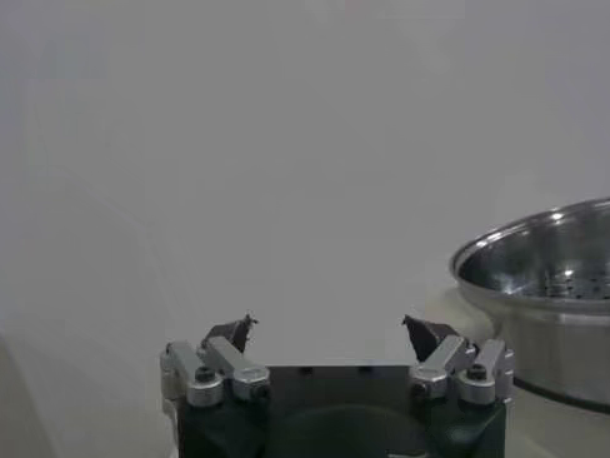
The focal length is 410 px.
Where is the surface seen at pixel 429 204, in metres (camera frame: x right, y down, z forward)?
(0.187, -0.037, 0.618)

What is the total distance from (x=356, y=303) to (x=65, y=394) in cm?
50.2

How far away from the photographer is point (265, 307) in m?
0.65

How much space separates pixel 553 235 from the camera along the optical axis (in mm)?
434

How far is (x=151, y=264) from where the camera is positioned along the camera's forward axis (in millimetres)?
635

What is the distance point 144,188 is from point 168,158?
0.192 ft

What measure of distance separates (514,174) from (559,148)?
75mm

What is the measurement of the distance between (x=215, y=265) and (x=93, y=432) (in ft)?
1.19

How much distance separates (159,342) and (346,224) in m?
0.35

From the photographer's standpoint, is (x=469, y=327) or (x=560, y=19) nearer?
(x=469, y=327)

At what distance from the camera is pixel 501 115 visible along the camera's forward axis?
0.59 metres

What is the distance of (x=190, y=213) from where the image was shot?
2.038ft

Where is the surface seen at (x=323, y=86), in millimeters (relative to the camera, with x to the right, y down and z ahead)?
(26, -203, 589)

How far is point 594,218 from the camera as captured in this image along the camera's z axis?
426mm

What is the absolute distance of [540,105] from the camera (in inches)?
23.32

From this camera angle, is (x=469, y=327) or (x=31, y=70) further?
(x=31, y=70)

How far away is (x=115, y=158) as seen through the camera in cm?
60.9

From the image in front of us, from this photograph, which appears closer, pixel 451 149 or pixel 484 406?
pixel 484 406

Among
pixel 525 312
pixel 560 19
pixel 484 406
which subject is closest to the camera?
pixel 484 406

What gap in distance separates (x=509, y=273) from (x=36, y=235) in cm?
65.8

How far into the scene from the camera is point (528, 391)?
30.4cm

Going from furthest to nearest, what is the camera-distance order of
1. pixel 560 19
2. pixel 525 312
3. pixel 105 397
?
pixel 105 397 > pixel 560 19 > pixel 525 312

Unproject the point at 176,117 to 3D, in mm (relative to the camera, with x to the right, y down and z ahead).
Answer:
(-186, -163, 598)
